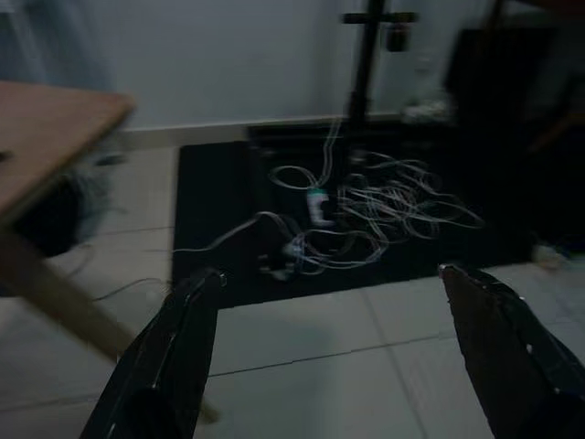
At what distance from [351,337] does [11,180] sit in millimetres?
827

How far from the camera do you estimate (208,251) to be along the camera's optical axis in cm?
113.6

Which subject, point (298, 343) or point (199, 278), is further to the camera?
point (298, 343)

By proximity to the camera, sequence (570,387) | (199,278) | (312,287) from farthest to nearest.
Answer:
(312,287) > (199,278) > (570,387)

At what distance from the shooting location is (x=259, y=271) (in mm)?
1077

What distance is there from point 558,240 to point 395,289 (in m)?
0.510

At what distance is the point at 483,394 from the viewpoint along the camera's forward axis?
3.42 inches

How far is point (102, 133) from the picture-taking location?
34.2 cm

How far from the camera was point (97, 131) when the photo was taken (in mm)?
337

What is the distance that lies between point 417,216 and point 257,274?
0.588 m

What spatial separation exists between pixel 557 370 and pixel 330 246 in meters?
1.093

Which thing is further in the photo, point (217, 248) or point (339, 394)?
point (217, 248)

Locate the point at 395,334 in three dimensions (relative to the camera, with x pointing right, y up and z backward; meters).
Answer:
(0.257, -0.289, -0.960)

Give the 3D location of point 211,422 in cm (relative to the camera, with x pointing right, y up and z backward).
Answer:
(-18.2, -43.3, -79.9)

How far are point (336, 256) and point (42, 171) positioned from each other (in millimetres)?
912

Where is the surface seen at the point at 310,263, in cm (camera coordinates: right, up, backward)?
(4.3, -12.3, -110.2)

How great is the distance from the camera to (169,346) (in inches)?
2.83

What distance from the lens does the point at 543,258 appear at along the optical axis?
1110mm

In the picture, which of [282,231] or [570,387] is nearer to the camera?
[570,387]

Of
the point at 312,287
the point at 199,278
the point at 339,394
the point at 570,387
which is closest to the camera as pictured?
the point at 570,387

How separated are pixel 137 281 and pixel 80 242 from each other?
0.271 meters

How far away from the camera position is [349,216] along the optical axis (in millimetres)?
1250

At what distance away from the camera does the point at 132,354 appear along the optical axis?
0.239 feet
